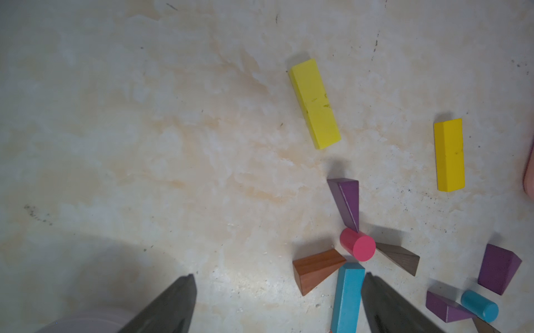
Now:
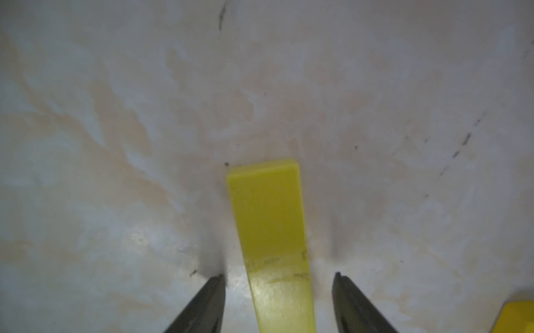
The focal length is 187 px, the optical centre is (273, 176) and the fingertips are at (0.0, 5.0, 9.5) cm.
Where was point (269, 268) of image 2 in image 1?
[313, 103]
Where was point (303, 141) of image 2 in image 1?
[312, 56]
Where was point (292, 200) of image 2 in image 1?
[315, 73]
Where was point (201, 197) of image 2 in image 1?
[279, 87]
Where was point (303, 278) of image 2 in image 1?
[327, 107]
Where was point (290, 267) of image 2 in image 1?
[321, 102]
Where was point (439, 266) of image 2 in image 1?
[390, 106]
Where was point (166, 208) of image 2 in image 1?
[267, 94]
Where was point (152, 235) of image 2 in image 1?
[263, 107]
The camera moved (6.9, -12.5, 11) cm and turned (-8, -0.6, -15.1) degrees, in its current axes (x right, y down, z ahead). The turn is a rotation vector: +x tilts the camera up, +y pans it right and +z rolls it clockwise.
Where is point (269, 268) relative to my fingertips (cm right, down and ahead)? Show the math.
In image 1: (313, 103)
Lens distortion: small, but non-square pixels can throw off triangulation
Depth by eye: about 8.2 cm
Right of the camera: about -0.2 cm
Down from the camera: about 3.8 cm
From the fingertips = (right, down, depth) - fingertips = (-0.2, 3.8, 8.2) - (0.0, 5.0, 9.5) = (-0.2, -1.2, -1.3) cm
Would closing now pinch that exact spot? maybe
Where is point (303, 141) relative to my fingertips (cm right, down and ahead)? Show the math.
In image 1: (312, 56)
Lens distortion: small, but non-square pixels can throw off triangulation
Depth by eye: about 8.3 cm
Right of the camera: about 1.3 cm
Down from the camera: about -1.4 cm
From the fingertips = (right, down, depth) - fingertips = (1.3, -1.4, 8.3) - (0.0, 5.0, 9.5) = (1.3, -6.4, -1.2) cm
Would closing now pinch that exact spot? no
